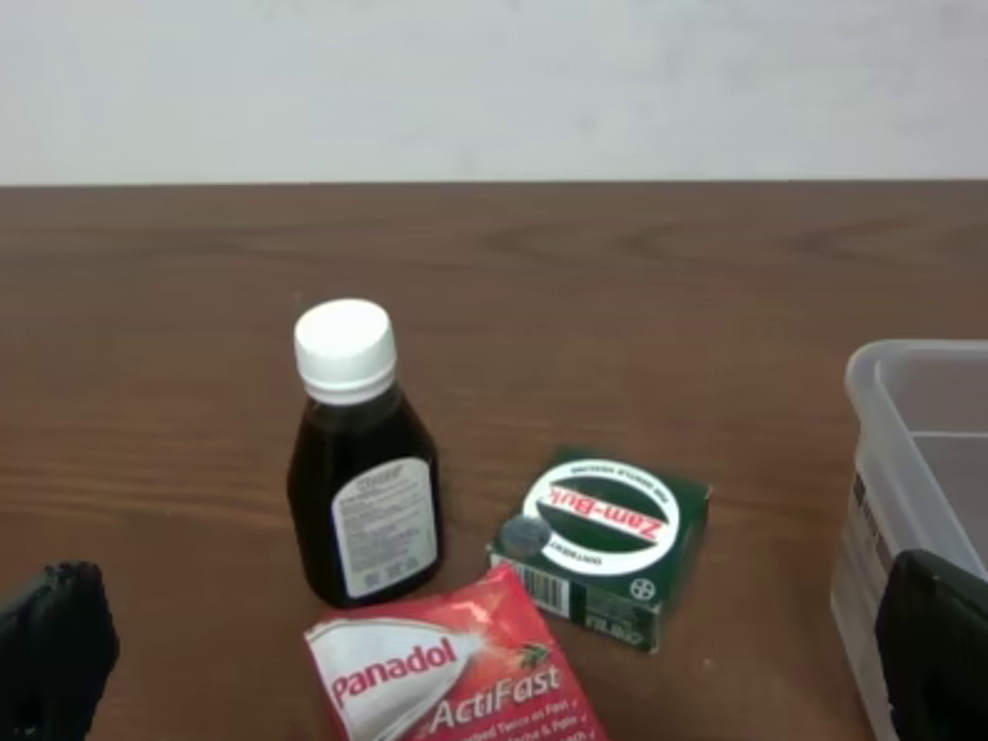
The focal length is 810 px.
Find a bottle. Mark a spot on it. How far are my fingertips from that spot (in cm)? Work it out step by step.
Where the fingertips would meet: pixel (469, 598), depth ≈ 9.5 cm
Bottle: pixel (365, 470), depth ≈ 25.8 cm
Ahead = object depth - fingertip depth = 25.8 - 9.5 = 16.3 cm
Right of the fingertips ≈ -3.5 cm
Down from the fingertips ≈ 1.7 cm
Straight-line distance = √(ahead² + right² + down²) = √(16.3² + (-3.5)² + 1.7²) = 16.8 cm
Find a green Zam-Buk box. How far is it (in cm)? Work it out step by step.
Location: (600, 537)
Edges: (521, 506), (688, 573)
Apparent span = √((688 - 521)² + (573 - 506)²) = 180 px
Actual span ≈ 6.2 cm
Distance = focal length × actual span / apparent span = 810 × 6.2 / 180 = 27.9 cm
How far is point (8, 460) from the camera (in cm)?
36.8
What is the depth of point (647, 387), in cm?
39.6
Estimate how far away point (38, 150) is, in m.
0.63
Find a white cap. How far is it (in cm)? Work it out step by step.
Location: (345, 330)
Edges: (345, 300), (345, 402)
Apparent span = 402 - 300 = 102 px
Actual span ≈ 3.3 cm
Distance = focal length × actual span / apparent span = 810 × 3.3 / 102 = 26.2 cm
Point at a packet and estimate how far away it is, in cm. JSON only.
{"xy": [450, 682], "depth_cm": 22.7}
